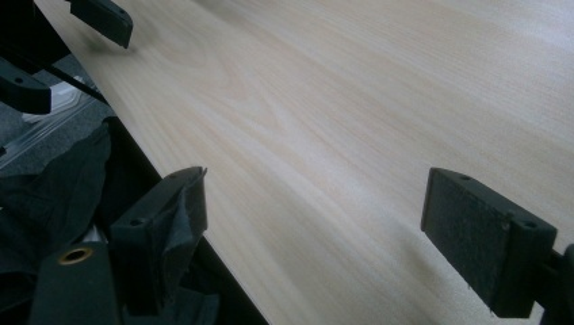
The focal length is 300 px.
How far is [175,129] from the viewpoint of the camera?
0.564ft

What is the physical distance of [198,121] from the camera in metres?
0.171

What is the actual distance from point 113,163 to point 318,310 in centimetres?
22.7

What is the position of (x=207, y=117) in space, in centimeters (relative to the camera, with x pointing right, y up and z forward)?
(-4.6, 2.6, 17.1)

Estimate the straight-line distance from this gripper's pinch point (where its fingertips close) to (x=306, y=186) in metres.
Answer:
0.025

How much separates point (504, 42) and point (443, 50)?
3.0 cm

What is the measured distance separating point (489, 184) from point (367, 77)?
0.259 ft

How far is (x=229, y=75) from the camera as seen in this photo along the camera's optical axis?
0.184m

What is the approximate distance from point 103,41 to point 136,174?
0.359ft

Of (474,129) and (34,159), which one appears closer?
(474,129)

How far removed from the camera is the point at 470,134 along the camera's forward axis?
0.133 m

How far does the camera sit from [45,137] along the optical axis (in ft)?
3.586

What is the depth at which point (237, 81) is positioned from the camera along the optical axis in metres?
0.180

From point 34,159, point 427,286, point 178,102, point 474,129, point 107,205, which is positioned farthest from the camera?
point 34,159

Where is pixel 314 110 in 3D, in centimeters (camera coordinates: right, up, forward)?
(1.5, 2.8, 15.7)

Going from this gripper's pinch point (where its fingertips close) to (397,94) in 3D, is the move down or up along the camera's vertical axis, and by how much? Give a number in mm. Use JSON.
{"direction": "up", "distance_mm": 42}

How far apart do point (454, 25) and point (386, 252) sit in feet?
0.447

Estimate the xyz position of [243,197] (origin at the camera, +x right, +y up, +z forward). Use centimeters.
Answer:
(-2.1, -1.7, 14.1)

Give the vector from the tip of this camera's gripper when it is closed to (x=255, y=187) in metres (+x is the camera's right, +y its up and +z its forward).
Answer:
(-0.024, -0.006, 0.030)

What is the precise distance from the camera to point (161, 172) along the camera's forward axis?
0.520 feet

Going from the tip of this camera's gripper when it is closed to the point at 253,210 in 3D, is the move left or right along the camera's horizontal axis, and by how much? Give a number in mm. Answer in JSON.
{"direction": "left", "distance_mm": 24}

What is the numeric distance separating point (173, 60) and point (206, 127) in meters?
0.070

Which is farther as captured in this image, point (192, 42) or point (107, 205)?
point (107, 205)

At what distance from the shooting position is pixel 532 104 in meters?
0.134

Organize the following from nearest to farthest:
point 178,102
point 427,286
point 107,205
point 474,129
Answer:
point 427,286 → point 474,129 → point 178,102 → point 107,205

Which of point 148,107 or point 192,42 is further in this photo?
point 192,42

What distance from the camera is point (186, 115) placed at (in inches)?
6.89
